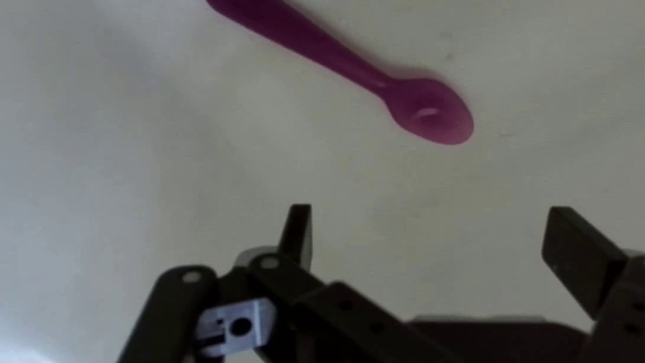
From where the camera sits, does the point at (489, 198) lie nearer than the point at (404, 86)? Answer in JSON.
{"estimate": false}
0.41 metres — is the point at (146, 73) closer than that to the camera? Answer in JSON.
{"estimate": true}
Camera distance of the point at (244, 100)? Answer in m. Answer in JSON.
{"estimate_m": 0.249}
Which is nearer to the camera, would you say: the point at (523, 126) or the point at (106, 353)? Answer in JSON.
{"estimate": "point at (523, 126)"}
